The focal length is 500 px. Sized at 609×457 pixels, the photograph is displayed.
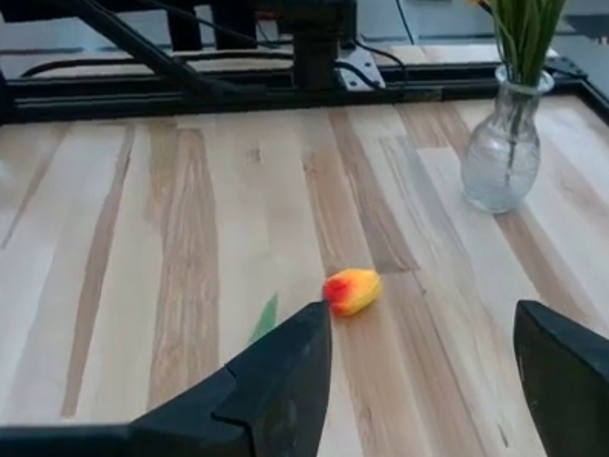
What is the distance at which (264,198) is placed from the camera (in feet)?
1.678

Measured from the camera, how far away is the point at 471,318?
38.5cm

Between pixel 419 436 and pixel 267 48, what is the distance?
0.611 metres

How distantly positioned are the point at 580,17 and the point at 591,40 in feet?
1.476

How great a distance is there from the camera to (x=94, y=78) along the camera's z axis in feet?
2.202

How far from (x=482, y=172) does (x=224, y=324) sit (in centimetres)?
26.8

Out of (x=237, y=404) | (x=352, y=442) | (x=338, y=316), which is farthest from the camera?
(x=338, y=316)

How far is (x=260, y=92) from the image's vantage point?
63.5cm

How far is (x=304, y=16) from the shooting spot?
1.844ft

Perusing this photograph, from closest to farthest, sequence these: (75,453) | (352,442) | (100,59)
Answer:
(75,453) < (352,442) < (100,59)

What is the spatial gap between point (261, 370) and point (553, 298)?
392 millimetres

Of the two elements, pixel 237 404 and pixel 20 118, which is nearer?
pixel 237 404

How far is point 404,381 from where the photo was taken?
0.348 metres

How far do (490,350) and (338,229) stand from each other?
181 mm

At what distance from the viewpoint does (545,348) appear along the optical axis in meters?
0.082

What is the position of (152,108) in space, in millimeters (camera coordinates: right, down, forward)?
(-179, -145, 634)

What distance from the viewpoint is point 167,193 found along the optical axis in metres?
0.522

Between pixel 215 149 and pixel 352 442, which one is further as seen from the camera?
pixel 215 149

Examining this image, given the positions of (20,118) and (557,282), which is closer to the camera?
(557,282)

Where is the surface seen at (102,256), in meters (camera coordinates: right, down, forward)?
(-0.171, 0.025, 0.457)

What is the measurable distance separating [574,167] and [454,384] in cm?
33.7

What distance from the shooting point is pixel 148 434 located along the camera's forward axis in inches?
1.52

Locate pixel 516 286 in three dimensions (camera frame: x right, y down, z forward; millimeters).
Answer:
(184, 50, 408)
